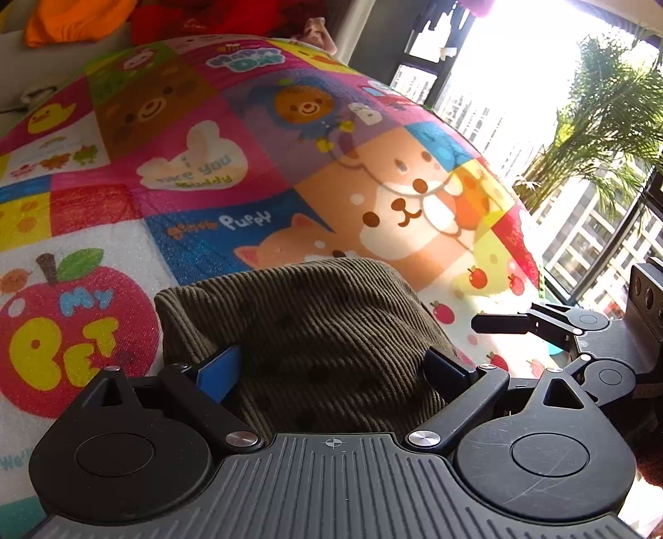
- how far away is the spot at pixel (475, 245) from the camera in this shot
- ~15.2 inches.
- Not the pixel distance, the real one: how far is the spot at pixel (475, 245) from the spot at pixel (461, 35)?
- ~107.3 inches.
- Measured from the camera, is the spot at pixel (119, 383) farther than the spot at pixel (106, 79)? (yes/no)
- No.
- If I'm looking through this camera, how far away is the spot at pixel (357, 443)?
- ~2.4 inches.
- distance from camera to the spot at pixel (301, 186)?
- ~14.9 inches.
